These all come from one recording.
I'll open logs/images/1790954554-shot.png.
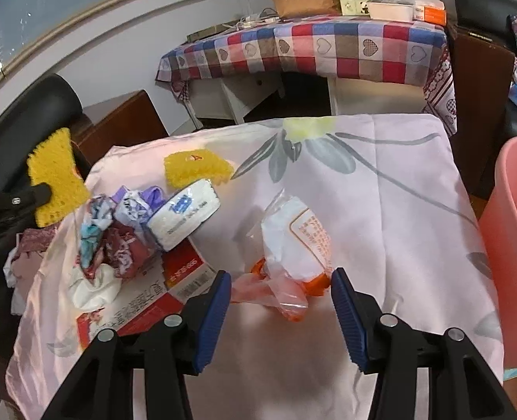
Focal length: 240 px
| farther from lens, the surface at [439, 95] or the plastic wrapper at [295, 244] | surface at [439, 95] |
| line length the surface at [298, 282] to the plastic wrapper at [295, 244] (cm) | 2.1 |
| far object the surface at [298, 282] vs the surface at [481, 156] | surface at [481, 156] |
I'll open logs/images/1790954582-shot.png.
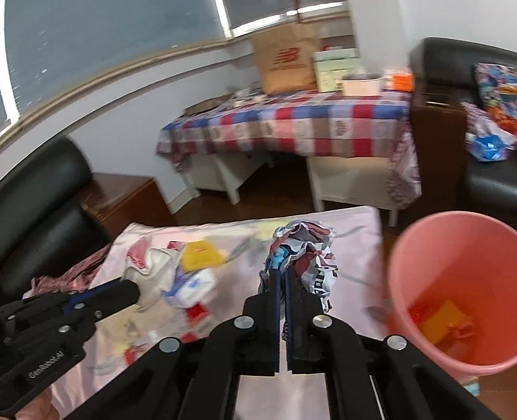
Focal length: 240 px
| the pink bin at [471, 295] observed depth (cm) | 26.4 |
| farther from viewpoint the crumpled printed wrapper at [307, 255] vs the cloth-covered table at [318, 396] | cloth-covered table |
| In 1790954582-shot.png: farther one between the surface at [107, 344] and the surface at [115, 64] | surface at [115, 64] |
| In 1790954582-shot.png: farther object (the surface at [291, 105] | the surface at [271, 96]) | surface at [271, 96] |
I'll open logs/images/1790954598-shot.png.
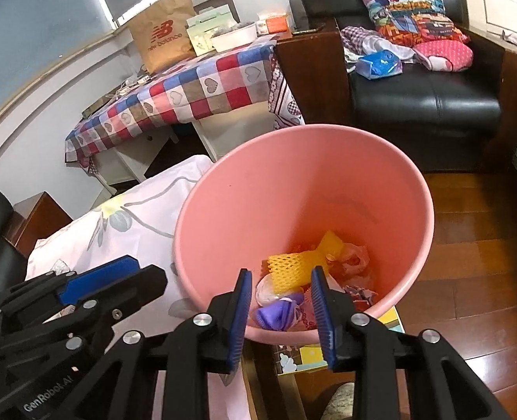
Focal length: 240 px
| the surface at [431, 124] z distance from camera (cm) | 55.5 |
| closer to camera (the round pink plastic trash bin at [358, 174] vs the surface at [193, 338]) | surface at [193, 338] |
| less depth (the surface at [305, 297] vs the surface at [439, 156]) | surface at [305, 297] |
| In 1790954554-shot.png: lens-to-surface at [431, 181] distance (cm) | 15.8 |
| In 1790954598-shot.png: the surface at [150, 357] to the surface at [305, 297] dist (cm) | 26.7 |
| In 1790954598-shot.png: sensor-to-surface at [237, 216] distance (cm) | 29.2 |
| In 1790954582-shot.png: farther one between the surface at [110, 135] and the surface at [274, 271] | surface at [110, 135] |
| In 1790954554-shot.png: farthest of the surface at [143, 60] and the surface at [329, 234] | surface at [143, 60] |
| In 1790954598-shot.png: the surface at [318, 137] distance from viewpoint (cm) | 25.6 |
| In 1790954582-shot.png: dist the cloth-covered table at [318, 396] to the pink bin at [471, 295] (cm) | 31.5 |
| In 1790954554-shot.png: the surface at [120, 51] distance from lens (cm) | 86.5 |
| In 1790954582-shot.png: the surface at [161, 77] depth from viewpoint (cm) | 120.9 |
